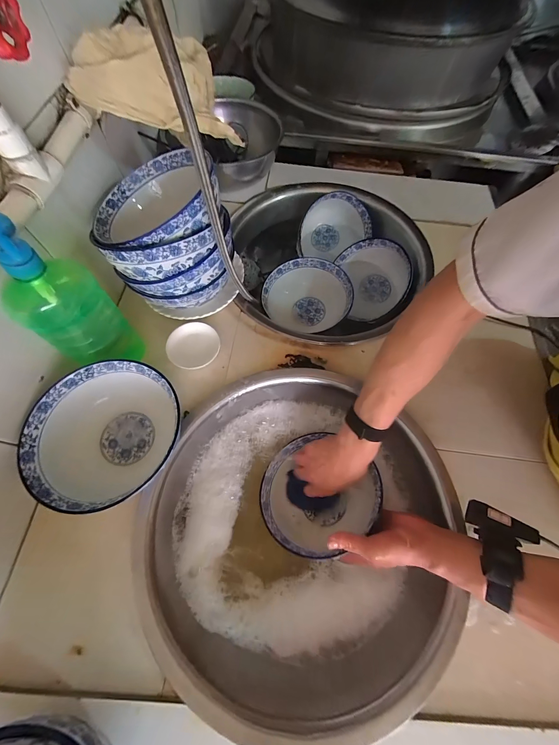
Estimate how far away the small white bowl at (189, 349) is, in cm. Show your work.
Edges: (165, 345), (220, 345)
Real size ≈ 10.0 cm
Apparent size = 220 − 165 = 55 px
Focal length ≈ 280 px
Depth = focal length × real size ÷ apparent size = 280 × 10.0 ÷ 55 = 50.9 cm
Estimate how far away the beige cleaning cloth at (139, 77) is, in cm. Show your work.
Edges: (65, 86), (241, 140)
Real size ≈ 26.8 cm
Apparent size = √((241 − 65)² + (140 − 86)²) = 184 px
Depth = focal length × real size ÷ apparent size = 280 × 26.8 ÷ 184 = 40.8 cm
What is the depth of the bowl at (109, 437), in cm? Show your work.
Edges: (19, 435), (178, 435)
Real size ≈ 23.0 cm
Apparent size = 178 − 19 = 159 px
Depth = focal length × real size ÷ apparent size = 280 × 23.0 ÷ 159 = 40.5 cm
